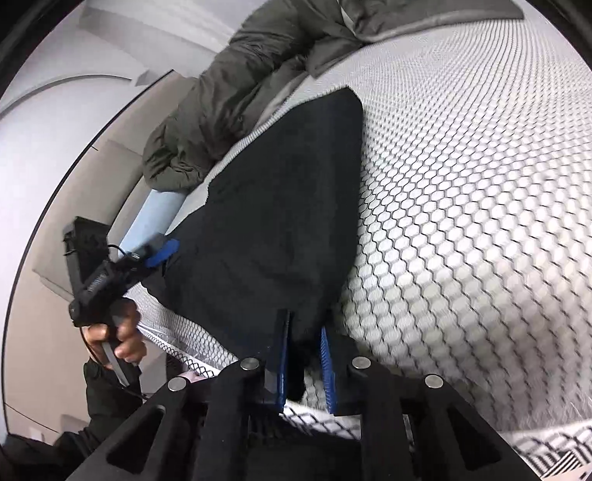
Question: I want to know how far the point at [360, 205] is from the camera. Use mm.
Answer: Roughly 182 mm

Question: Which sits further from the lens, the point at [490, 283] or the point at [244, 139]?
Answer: The point at [244, 139]

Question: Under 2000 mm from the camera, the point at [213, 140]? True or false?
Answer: True

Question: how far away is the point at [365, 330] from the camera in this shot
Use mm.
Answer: Roughly 127 mm

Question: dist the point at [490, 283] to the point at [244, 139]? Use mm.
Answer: Roughly 826 mm

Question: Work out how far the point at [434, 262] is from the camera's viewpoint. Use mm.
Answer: Roughly 119 mm

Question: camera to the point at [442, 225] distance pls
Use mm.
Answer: Roughly 126 mm

